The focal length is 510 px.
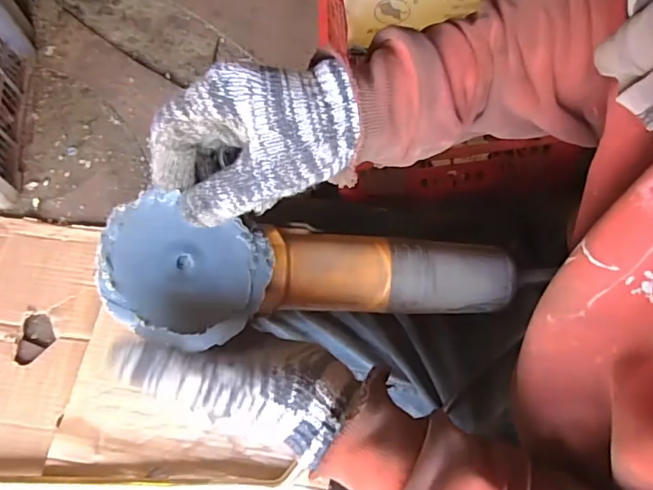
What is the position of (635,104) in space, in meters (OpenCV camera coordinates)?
(0.147, -0.067, 0.242)

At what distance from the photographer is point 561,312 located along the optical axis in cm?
31.3

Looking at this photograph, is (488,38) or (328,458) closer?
(328,458)

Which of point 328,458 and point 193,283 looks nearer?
point 328,458

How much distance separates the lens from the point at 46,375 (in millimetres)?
642

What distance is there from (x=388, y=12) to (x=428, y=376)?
657 millimetres

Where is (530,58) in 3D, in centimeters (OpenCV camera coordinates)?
(13.3, -12.1, 32.9)

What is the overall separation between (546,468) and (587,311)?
0.097m

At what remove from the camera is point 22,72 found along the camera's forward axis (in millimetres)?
814

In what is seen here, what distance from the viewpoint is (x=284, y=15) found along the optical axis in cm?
90.8

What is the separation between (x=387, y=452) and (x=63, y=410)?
0.489 m

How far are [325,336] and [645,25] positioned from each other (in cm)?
30.1

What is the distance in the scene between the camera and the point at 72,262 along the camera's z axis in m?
0.709

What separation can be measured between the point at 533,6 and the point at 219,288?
27.0 cm

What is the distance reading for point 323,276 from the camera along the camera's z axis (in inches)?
14.54

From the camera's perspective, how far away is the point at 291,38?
898 mm

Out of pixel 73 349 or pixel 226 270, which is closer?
pixel 226 270

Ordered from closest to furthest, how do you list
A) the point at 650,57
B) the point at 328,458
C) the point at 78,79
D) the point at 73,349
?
1. the point at 650,57
2. the point at 328,458
3. the point at 73,349
4. the point at 78,79

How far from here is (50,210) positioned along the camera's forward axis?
0.743 meters

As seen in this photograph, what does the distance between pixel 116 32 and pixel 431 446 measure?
2.824 feet

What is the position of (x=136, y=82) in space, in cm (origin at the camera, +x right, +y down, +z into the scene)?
(-30.4, -26.0, 81.0)

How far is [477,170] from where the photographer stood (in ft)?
2.170

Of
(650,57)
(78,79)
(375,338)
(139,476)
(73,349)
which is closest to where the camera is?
(650,57)
